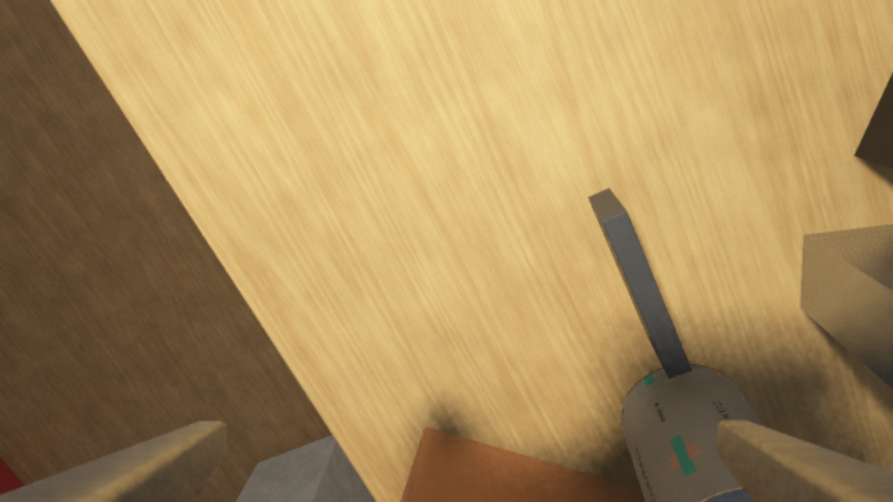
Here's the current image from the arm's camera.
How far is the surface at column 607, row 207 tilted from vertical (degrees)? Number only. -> 0
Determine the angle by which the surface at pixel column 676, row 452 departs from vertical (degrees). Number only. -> 0
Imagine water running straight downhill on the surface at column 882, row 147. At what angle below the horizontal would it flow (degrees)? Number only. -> 90
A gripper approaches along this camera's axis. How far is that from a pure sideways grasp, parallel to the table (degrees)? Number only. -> 69
